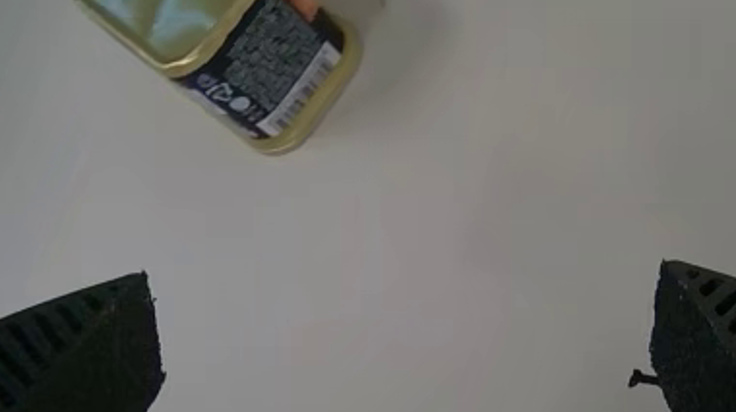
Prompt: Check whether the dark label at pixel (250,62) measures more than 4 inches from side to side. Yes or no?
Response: no

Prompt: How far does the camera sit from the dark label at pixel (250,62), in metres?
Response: 0.234 metres

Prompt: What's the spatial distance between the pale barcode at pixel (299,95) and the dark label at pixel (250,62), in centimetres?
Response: 2.3 centimetres

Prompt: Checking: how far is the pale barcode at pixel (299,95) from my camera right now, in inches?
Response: 10.0 inches

